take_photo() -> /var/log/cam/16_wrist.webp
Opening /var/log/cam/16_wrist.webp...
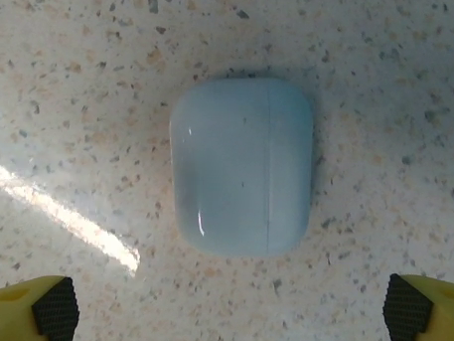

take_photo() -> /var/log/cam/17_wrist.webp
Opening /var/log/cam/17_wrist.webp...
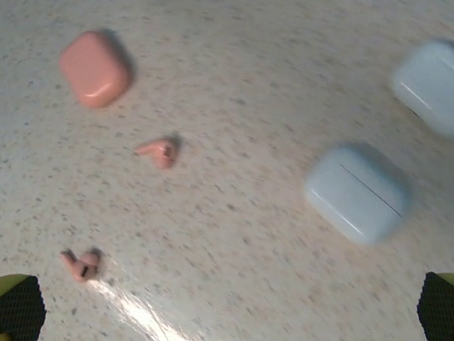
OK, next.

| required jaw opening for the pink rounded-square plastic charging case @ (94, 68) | 0.04 m. |
